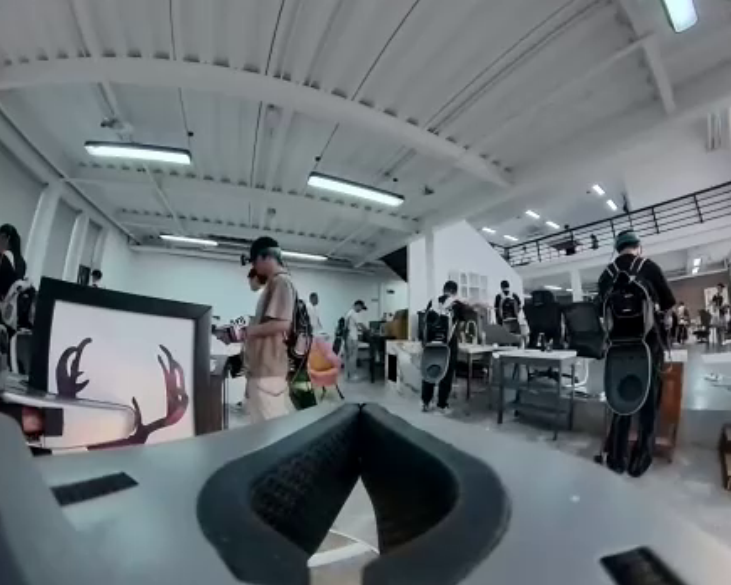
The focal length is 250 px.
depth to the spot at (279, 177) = 305.4 cm
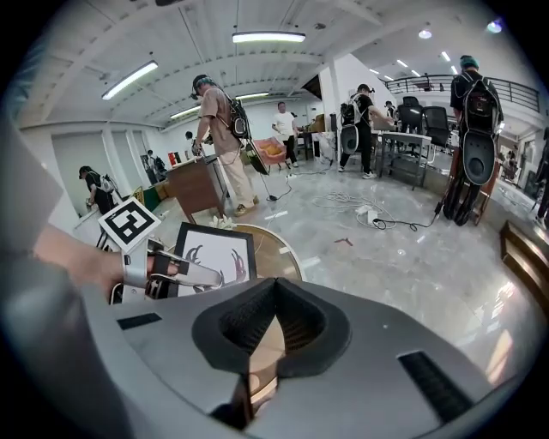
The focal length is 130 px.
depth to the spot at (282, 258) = 37.0 cm
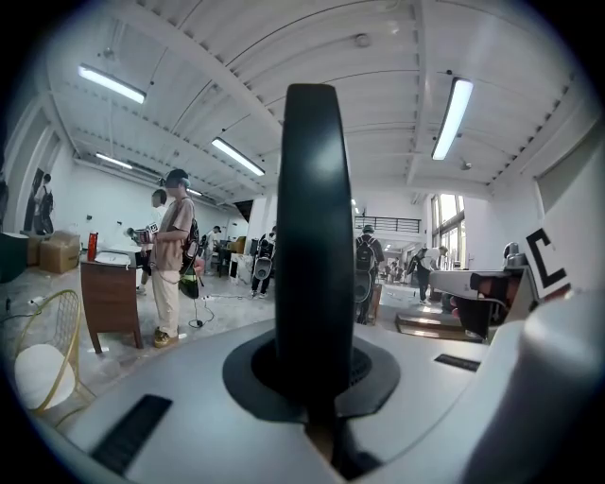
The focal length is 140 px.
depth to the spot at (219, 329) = 141.6 cm
